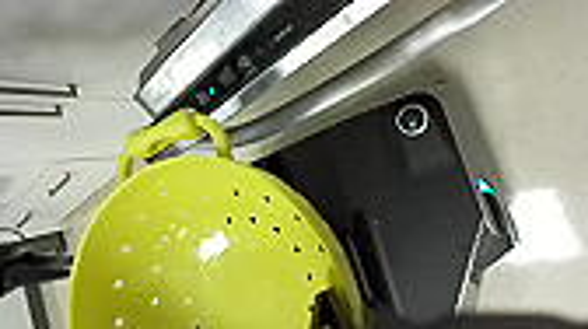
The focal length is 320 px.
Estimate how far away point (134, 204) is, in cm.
15.7
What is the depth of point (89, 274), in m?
0.154
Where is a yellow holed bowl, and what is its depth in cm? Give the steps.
Location: (169, 281)
Endpoints: (82, 243), (337, 243)
Apparent size = 337 − 82 = 255 px
Real size ≈ 12.4 cm
Depth = focal length × real size ÷ apparent size = 320 × 12.4 ÷ 255 = 15.6 cm
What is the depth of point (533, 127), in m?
0.692
